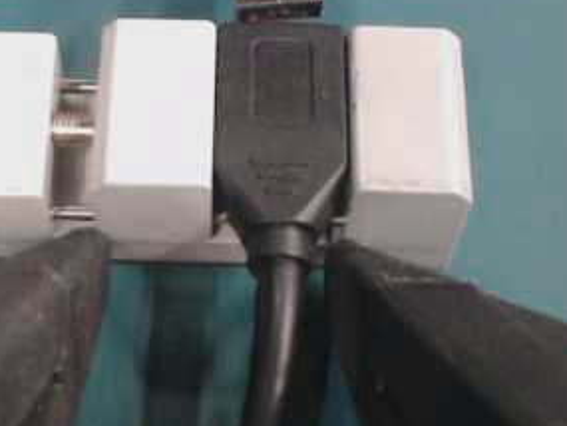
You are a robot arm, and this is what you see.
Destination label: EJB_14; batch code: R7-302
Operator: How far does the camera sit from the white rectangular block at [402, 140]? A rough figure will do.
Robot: 148mm
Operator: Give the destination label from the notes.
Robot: EJB_14
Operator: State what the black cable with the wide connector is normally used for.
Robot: It is normally used to connect electronic devices so they can pass data, signals or power.
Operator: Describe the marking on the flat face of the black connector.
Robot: It has a rectangular outline with faint, unreadable marks below it.
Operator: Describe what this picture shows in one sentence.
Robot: A black cable connector sits between white blocks over a teal surface, with dark gripper fingers in the foreground.
